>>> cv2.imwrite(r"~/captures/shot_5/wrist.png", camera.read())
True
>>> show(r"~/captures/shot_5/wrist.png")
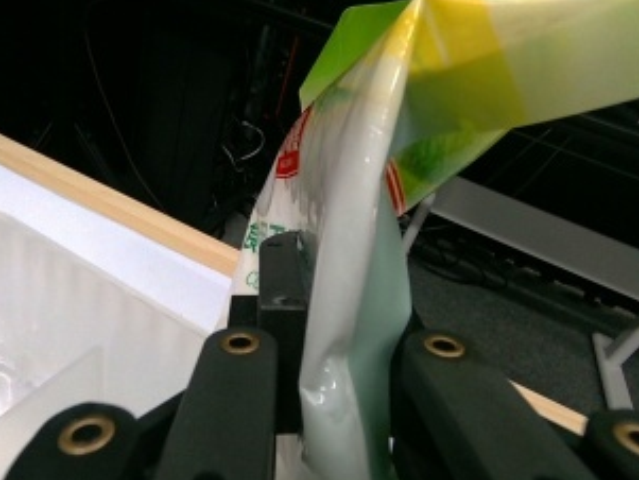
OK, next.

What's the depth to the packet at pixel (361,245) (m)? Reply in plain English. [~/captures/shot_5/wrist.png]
Its depth is about 0.066 m.

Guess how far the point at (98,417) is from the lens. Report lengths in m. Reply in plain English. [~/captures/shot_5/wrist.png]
Roughly 0.057 m from the viewpoint.

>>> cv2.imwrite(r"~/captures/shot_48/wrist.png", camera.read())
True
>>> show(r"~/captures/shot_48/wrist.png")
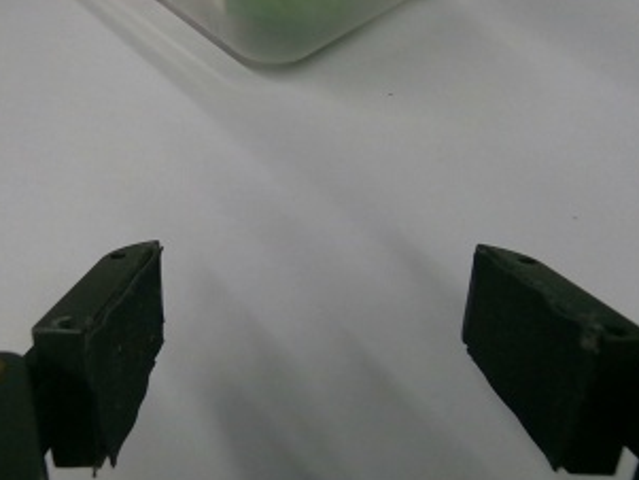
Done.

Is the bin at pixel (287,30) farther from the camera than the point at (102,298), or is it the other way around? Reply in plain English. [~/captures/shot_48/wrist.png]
That's the bin at pixel (287,30).

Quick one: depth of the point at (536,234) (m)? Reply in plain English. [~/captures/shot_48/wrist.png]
The camera is 0.161 m from the point at (536,234).

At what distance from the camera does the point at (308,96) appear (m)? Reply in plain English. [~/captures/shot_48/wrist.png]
Approximately 0.184 m.

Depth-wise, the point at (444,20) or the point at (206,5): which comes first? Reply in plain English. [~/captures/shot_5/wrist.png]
That would be the point at (444,20).

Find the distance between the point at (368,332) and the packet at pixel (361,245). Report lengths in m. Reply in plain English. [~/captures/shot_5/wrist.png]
About 0.015 m, straight-line.

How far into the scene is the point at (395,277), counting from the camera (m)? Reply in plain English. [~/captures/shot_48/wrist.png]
The depth is 0.145 m.

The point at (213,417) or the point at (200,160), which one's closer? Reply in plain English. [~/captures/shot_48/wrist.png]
That's the point at (213,417).

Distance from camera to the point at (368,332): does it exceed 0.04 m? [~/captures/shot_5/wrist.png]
Yes.

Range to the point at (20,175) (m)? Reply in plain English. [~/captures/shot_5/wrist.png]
The point at (20,175) sits about 0.370 m away.

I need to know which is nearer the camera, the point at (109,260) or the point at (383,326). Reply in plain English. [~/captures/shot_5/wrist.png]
The point at (383,326) is closest.

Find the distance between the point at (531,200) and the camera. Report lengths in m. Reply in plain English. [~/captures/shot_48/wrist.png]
The depth is 0.170 m.

